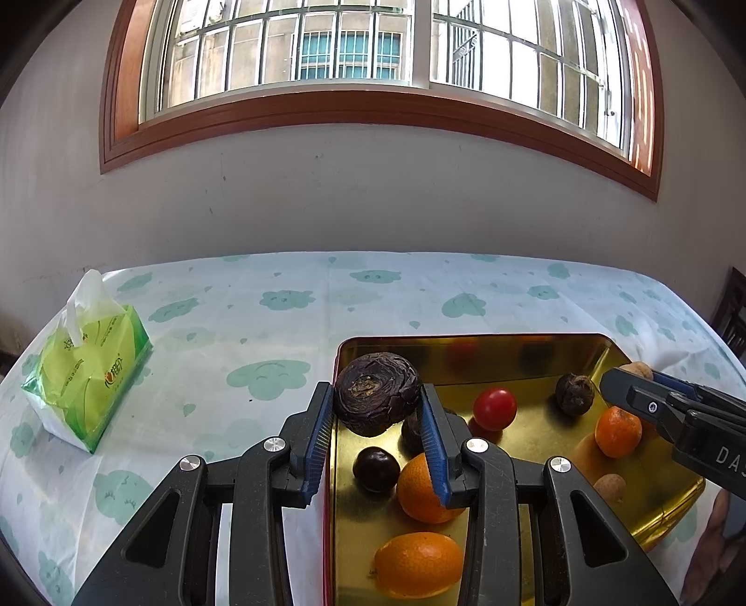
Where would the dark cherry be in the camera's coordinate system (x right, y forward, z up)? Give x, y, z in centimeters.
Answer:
0.0, 13.4, -7.9
